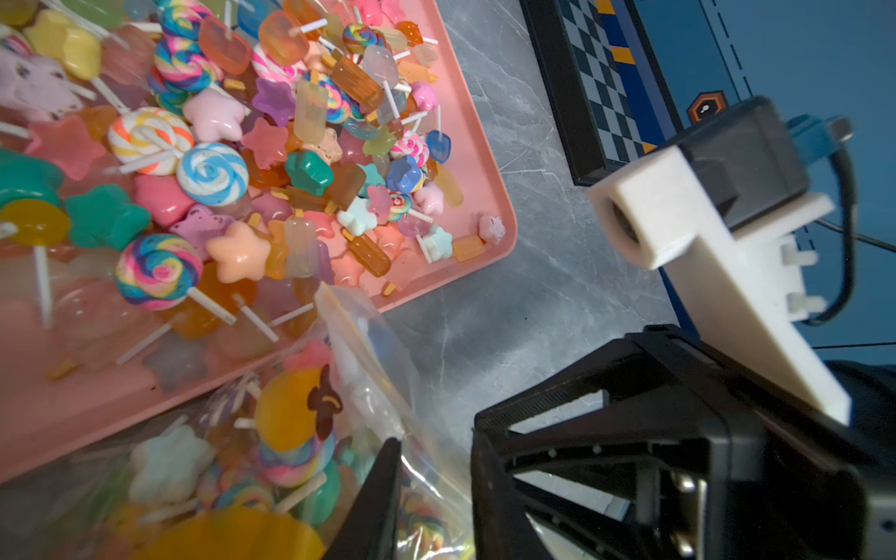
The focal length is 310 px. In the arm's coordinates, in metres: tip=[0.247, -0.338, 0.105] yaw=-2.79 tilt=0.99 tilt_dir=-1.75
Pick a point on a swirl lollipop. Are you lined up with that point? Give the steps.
Swirl lollipop: pixel (160, 265)
Where the gripper would land, going straight down: (336, 428)
Error right in the image ≈ -0.081 m
Error up in the image ≈ 0.058 m
Image right, in the arm's axes = (cos(yaw), sin(yaw)) = (cos(-2.79), sin(-2.79)) = (-0.939, -0.344)
Image up, in the arm's axes = (-sin(yaw), cos(yaw)) = (0.344, -0.939)
Move = error right · image right + error up · image up = -0.081 · (-0.939, -0.344) + 0.058 · (0.344, -0.939) = (0.096, -0.027) m
New position = tip + move = (0.247, -0.338) + (0.096, -0.027) = (0.343, -0.365) m
Distance to move = √(0.096² + (-0.027)²) = 0.100 m
Lined up (within 0.02 m)? 0.100 ≥ 0.02, so no
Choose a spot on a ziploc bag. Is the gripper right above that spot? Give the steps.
Ziploc bag: pixel (244, 483)
Where the gripper would land, going straight down: (336, 428)
Error right in the image ≈ -0.043 m
Error up in the image ≈ -0.011 m
Image right, in the arm's axes = (cos(yaw), sin(yaw)) = (cos(-2.79), sin(-2.79)) = (-0.939, -0.344)
Image up, in the arm's axes = (-sin(yaw), cos(yaw)) = (0.344, -0.939)
Move = error right · image right + error up · image up = -0.043 · (-0.939, -0.344) + (-0.011) · (0.344, -0.939) = (0.037, 0.025) m
New position = tip + move = (0.247, -0.338) + (0.037, 0.025) = (0.284, -0.313) m
Distance to move = √(0.037² + 0.025²) = 0.045 m
Lined up (within 0.02 m)? 0.045 ≥ 0.02, so no
